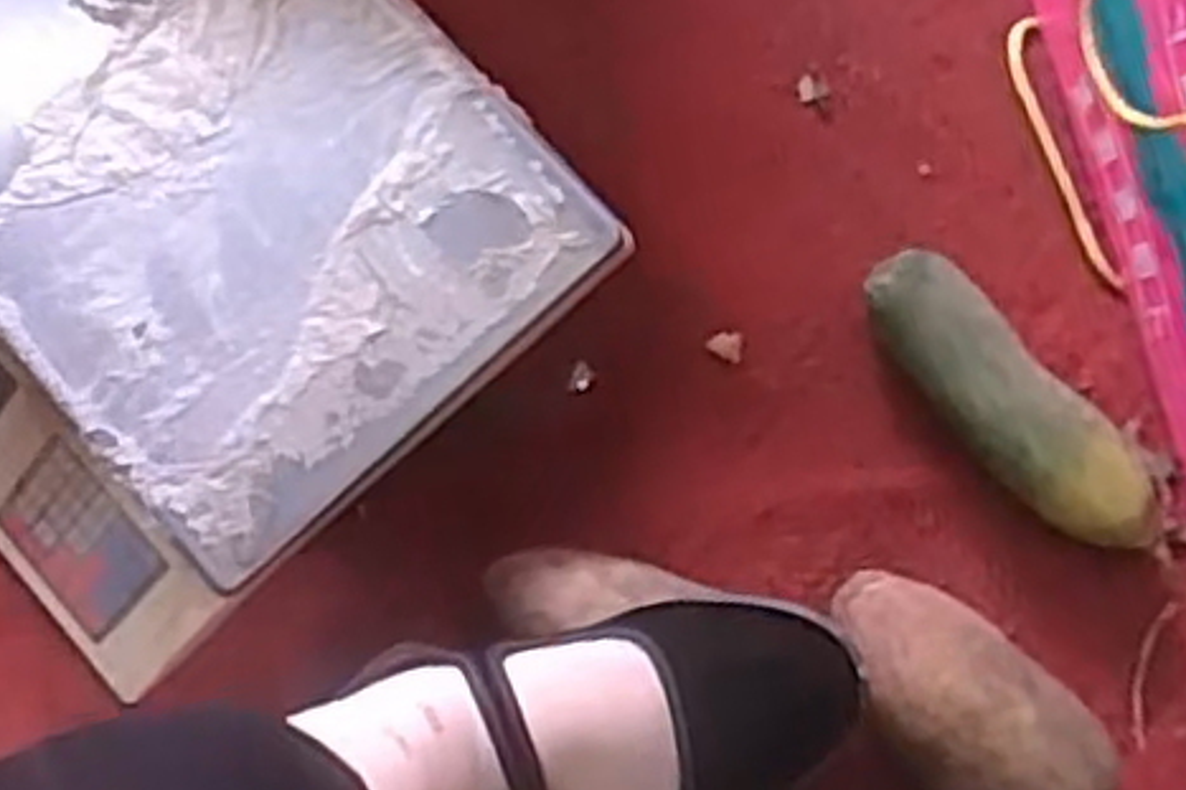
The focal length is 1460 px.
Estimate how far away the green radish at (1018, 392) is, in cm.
70.0
